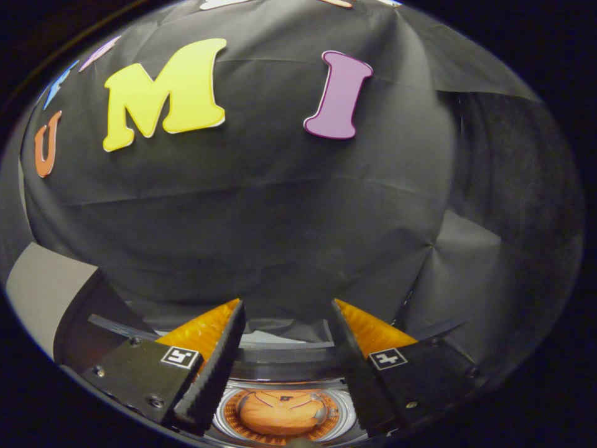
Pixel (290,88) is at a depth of 35.3 cm.
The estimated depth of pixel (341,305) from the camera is 13.5 cm.
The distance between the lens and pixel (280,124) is 40.9 cm.
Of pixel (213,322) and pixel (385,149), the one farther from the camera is pixel (385,149).
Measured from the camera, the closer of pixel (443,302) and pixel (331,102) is pixel (331,102).
